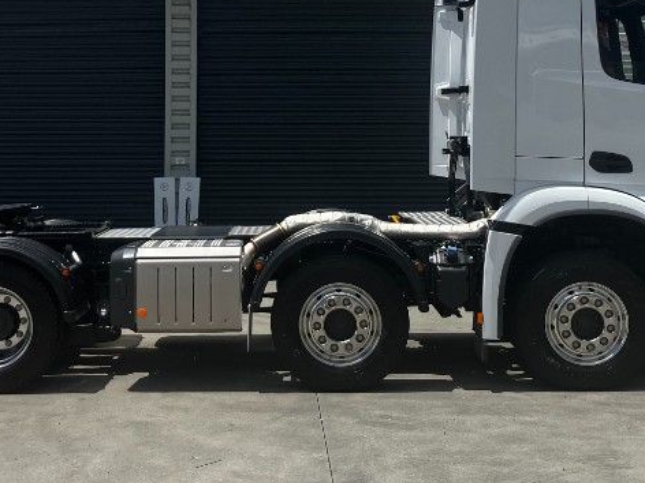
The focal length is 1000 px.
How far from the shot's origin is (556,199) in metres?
7.04

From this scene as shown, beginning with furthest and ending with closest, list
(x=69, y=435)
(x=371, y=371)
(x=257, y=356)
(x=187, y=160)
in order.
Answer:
(x=187, y=160)
(x=257, y=356)
(x=371, y=371)
(x=69, y=435)

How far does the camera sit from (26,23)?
14856 mm

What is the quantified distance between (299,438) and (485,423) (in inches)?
47.5

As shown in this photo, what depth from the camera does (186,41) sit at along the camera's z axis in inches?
589

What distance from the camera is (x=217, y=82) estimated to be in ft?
49.6

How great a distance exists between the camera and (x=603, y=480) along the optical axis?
17.5ft

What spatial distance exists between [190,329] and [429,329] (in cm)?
337

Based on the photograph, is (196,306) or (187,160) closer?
(196,306)

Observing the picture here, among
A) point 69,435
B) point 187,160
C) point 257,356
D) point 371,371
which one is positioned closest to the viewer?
point 69,435

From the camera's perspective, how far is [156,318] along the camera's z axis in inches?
287

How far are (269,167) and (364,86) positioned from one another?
1.90 meters

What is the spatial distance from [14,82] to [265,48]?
3853 millimetres

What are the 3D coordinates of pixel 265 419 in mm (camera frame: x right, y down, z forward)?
(-366, 1131, 6560)

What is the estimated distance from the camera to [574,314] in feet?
23.7

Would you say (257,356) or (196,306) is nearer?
(196,306)

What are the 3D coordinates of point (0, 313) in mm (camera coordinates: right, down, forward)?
(-2323, 512, 7267)

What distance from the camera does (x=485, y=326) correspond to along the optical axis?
720 cm

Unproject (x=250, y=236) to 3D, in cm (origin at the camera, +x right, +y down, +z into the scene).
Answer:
(-56, -4, 784)

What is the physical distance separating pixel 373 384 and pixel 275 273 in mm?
1064

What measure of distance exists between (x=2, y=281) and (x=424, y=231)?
3034 millimetres

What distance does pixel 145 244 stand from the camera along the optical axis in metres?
7.56
